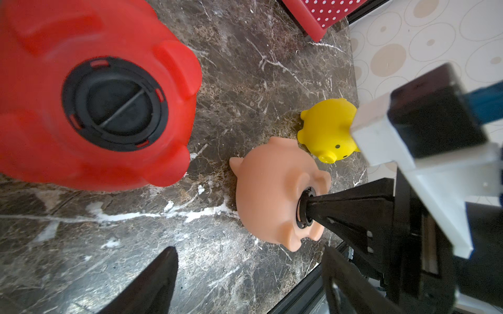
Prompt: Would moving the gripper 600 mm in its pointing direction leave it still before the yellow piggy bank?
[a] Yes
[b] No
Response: [b] No

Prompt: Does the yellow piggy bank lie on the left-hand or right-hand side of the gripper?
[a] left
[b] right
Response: [b] right

